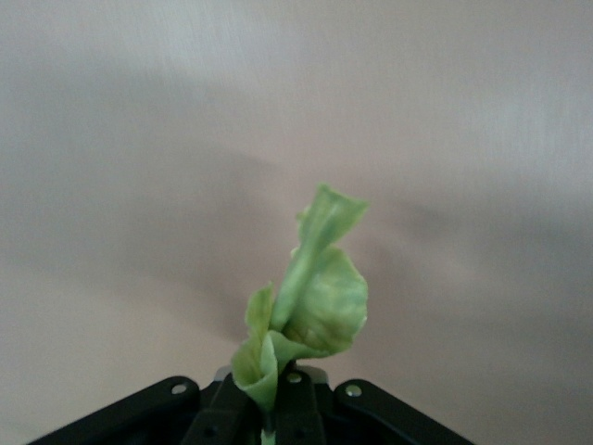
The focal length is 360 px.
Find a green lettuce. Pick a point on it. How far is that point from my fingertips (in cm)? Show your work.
Where the fingertips would meet: pixel (276, 362), depth ~ 16.4 cm
Green lettuce: pixel (313, 320), depth ~ 16.4 cm
Ahead = object depth - fingertip depth = 16.4 - 16.4 = 0.0 cm
Right of the fingertips ~ 1.7 cm
Down from the fingertips ~ -1.9 cm
Distance = sqrt(ahead**2 + right**2 + down**2) = sqrt(0.0**2 + 1.7**2 + (-1.9)**2) = 2.5 cm
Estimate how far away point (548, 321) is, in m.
0.210
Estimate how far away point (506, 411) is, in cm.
22.9
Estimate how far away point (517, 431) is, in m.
0.232
